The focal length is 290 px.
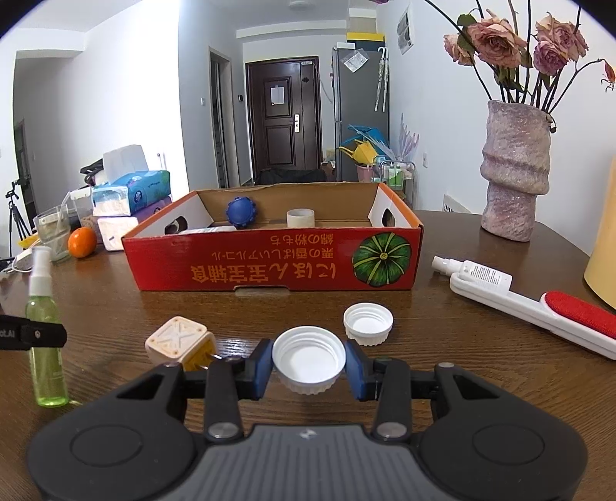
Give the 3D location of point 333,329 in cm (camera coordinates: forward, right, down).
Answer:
(24.6, 2.1, 4.5)

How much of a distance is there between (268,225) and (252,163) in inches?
175.66

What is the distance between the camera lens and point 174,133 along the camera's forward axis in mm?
2259

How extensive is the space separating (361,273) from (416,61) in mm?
1986

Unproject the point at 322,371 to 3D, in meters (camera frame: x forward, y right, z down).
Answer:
(0.134, 0.006, 0.045)

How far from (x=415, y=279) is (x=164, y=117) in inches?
112.05

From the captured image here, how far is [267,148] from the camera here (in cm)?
433.1

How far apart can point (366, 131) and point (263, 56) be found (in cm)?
276.1

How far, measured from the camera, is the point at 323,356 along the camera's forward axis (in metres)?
0.142

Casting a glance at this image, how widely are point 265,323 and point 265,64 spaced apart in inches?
190.59

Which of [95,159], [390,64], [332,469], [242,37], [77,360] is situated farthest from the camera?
[242,37]

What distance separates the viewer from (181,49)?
1.895 metres

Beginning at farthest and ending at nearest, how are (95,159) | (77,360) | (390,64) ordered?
1. (95,159)
2. (390,64)
3. (77,360)

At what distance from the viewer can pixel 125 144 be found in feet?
7.492

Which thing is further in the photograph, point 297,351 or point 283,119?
point 283,119

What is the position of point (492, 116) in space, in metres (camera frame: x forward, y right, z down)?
(0.355, 0.311, -0.274)

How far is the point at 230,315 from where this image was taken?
268 mm

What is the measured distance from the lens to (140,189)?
0.411 m

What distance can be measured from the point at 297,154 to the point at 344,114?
1908 mm

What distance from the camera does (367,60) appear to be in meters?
2.217

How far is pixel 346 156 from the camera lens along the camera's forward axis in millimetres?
2726

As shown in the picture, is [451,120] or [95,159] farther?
[95,159]
